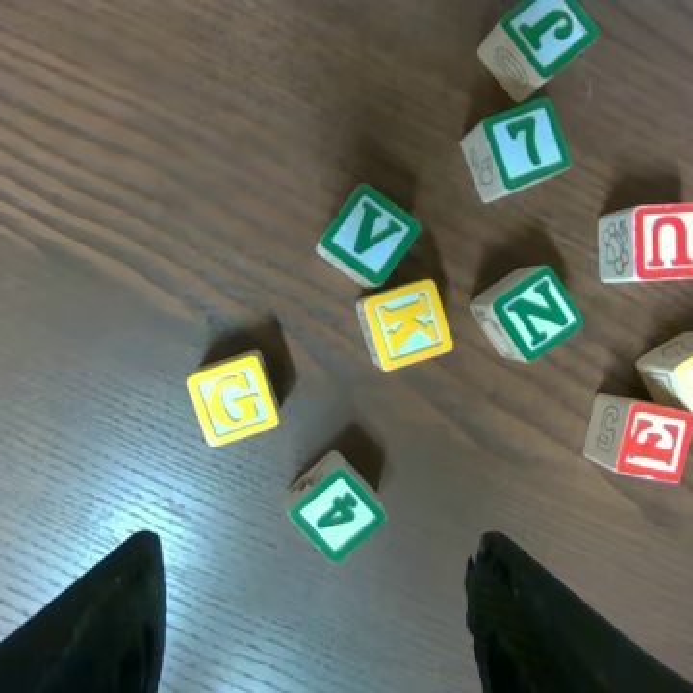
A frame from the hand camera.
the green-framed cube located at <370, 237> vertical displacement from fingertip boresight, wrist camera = up by 0.3 cm
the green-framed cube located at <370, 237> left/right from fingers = right by 2.3 cm
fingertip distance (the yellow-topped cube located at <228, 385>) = 15.7 cm
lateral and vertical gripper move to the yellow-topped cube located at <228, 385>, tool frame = left by 3.3 cm and down by 5.0 cm
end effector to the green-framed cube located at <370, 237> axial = 17.0 cm
